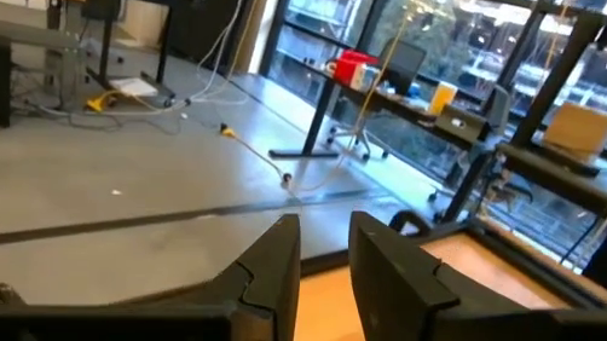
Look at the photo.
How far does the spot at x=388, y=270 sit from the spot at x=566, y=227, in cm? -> Estimated: 343 cm.
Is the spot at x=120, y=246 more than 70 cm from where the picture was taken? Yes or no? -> Yes
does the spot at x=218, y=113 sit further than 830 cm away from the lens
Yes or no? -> No
